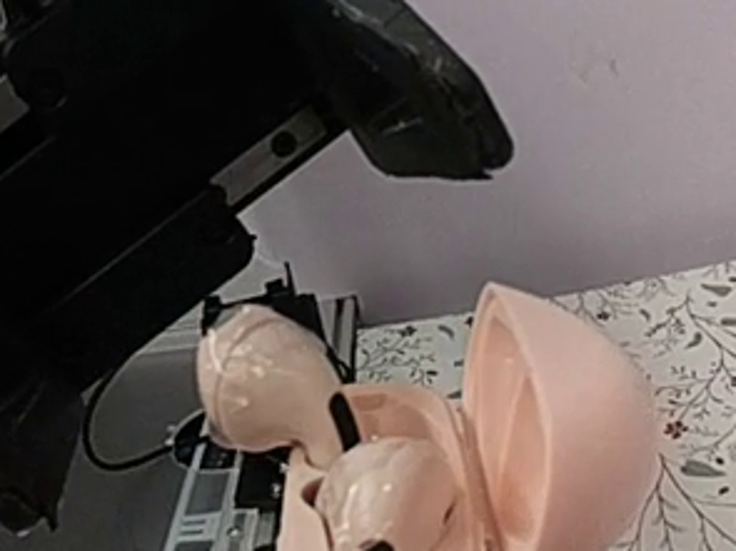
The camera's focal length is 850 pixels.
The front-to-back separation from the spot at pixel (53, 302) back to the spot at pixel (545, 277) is 71cm.
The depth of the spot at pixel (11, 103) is 16cm.
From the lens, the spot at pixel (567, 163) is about 82cm away.
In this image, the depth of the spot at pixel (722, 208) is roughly 84cm.
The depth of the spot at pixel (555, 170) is 83cm.
